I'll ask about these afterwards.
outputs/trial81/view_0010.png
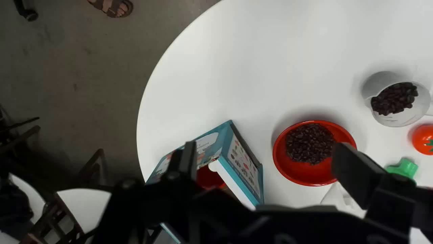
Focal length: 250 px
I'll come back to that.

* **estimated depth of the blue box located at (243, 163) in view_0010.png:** 518 mm.
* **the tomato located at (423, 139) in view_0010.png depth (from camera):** 474 mm.
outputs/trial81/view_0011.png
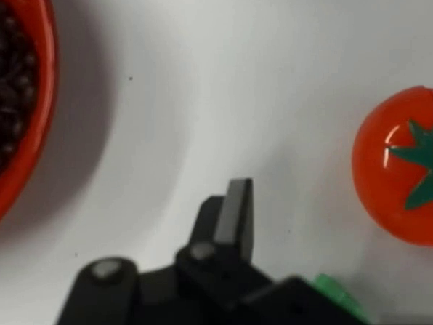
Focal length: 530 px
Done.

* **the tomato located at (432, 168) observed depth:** 174 mm.
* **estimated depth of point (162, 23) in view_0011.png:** 241 mm.
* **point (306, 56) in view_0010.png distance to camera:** 491 mm.
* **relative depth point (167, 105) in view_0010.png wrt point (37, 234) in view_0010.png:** -793 mm.
